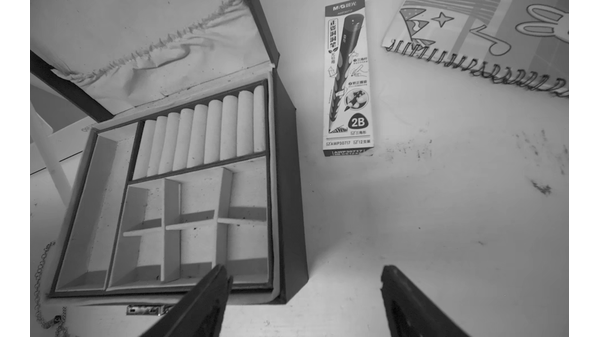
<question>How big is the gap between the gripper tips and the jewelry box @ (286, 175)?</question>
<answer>8 centimetres</answer>
